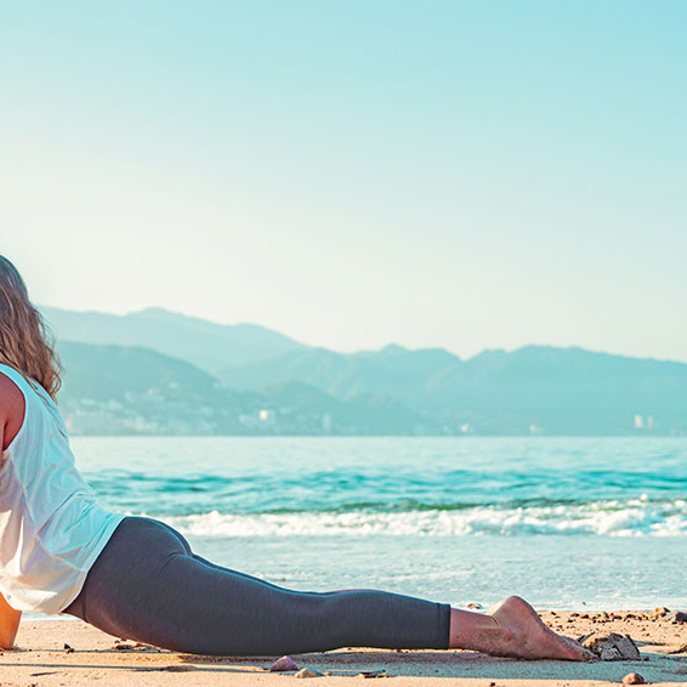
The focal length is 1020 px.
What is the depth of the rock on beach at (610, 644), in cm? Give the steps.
Opposite edges: (583, 646), (637, 646)
Physical span ~ 20.5 cm
Span in pixels = 637 - 583 = 54 px
Depth = focal length * physical span / span in pixels = 1020 * 20.5 / 54 = 387.2 cm
